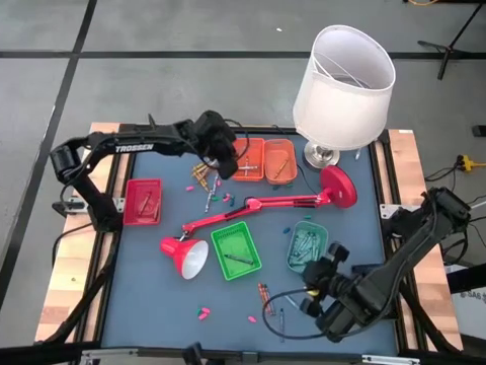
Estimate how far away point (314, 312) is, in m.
0.745
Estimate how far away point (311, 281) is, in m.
0.709
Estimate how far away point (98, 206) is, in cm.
88.7
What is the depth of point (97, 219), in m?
0.914
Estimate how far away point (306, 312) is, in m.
0.735
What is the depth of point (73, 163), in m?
0.694
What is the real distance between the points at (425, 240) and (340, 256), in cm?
20.7
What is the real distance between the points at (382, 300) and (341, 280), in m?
0.125
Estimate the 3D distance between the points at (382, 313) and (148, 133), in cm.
63.6
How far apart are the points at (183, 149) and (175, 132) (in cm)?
4.7
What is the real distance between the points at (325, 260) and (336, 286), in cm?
8.3
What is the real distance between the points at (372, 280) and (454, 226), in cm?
18.6
